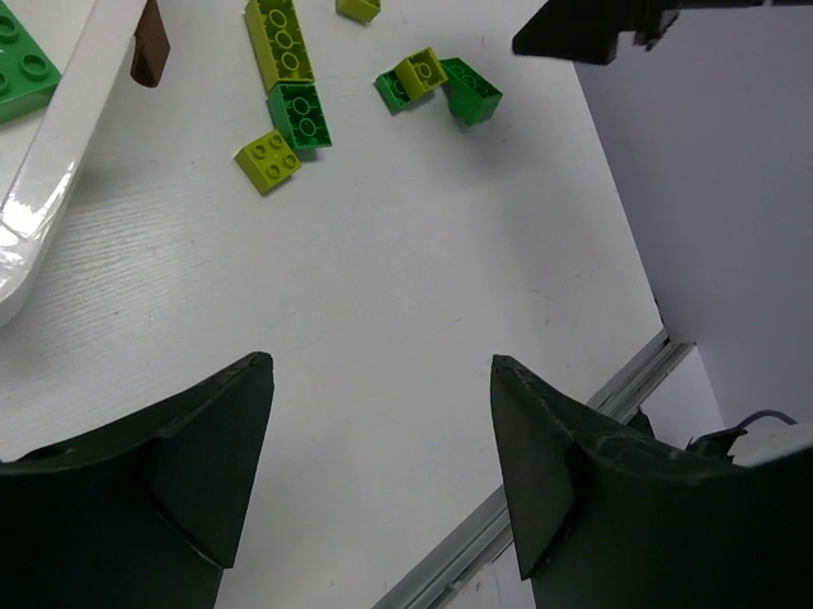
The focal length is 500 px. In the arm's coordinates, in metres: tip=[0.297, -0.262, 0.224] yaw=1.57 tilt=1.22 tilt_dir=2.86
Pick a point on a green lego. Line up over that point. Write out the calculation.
Green lego: pixel (272, 22)
Spot straight below the gripper: (187, 397)
Error right in the image ≈ 0.022 m
Error up in the image ≈ 0.267 m
Image right, in the arm's axes = (cos(yaw), sin(yaw)) = (cos(1.57), sin(1.57)) = (0.001, 1.000)
Image up, in the arm's axes = (-sin(yaw), cos(yaw)) = (-1.000, 0.001)
Move = error right × image right + error up × image up = 0.022 × (0.001, 1.000) + 0.267 × (-1.000, 0.001) = (-0.267, 0.022) m
Target = tip + move = (0.297, -0.262) + (-0.267, 0.022) = (0.030, -0.240) m
Distance to move = √((-0.267)² + 0.022²) = 0.268 m
Lined up to begin with (within 0.02 m)? 0.268 ≥ 0.02, so no
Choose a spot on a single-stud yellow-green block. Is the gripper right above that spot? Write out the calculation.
Single-stud yellow-green block: pixel (267, 161)
Spot straight below the gripper: (187, 397)
Error right in the image ≈ 0.030 m
Error up in the image ≈ 0.161 m
Image right, in the arm's axes = (cos(yaw), sin(yaw)) = (cos(1.57), sin(1.57)) = (0.001, 1.000)
Image up, in the arm's axes = (-sin(yaw), cos(yaw)) = (-1.000, 0.001)
Move = error right × image right + error up × image up = 0.030 × (0.001, 1.000) + 0.161 × (-1.000, 0.001) = (-0.161, 0.030) m
Target = tip + move = (0.297, -0.262) + (-0.161, 0.030) = (0.136, -0.232) m
Distance to move = √((-0.161)² + 0.030²) = 0.164 m
Lined up (within 0.02 m)? 0.164 ≥ 0.02, so no
